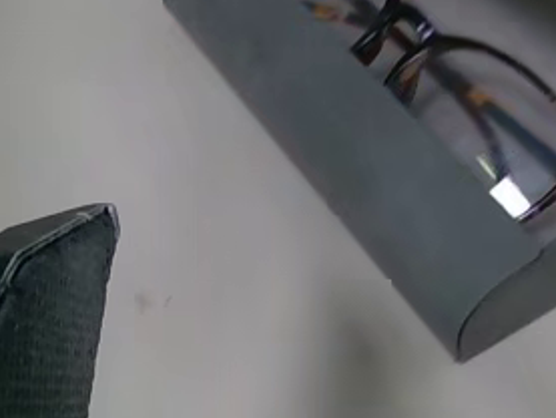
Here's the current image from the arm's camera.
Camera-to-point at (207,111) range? 23.2 centimeters
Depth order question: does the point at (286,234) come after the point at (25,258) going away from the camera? yep
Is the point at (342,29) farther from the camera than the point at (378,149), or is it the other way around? the point at (342,29)
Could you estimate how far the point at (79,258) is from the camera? 8.9 centimeters
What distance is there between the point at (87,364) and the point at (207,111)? 14.9 centimeters
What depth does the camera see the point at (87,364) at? 9.0 centimeters
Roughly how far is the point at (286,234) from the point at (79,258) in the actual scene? 11.2 centimeters
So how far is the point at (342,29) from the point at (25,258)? 16.1 centimeters
